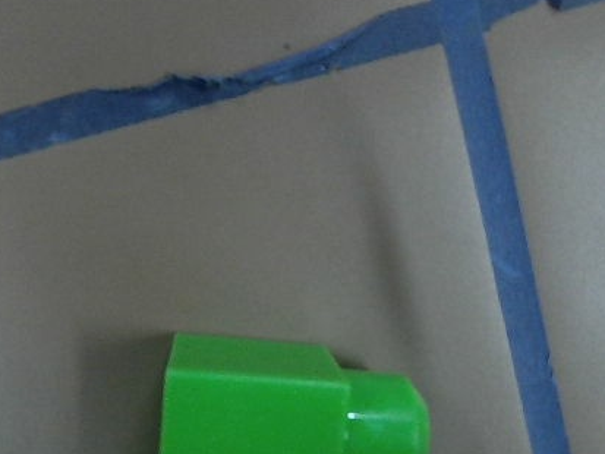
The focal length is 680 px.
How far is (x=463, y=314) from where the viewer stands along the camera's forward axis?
0.173 meters

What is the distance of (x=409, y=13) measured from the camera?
6.48 inches

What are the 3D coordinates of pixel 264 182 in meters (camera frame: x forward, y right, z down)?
(0.164, -0.009, -0.011)

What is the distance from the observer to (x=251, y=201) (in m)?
0.164

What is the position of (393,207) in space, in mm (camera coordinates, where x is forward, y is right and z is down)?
(168, 22, -5)

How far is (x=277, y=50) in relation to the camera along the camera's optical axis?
162mm

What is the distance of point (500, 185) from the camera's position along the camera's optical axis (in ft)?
0.560

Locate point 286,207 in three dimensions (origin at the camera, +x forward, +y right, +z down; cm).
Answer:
(16.5, -0.4, -0.5)

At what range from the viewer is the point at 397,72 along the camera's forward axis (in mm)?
165

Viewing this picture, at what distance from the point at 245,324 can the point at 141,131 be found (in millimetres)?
52

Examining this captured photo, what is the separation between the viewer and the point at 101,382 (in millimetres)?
163

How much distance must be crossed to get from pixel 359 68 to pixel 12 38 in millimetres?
80

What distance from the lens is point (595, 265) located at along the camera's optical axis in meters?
0.176

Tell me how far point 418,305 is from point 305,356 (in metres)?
0.034

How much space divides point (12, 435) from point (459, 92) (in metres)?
0.137

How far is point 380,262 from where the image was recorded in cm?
16.9

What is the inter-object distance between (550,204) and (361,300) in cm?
5.3

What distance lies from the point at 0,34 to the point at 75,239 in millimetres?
49
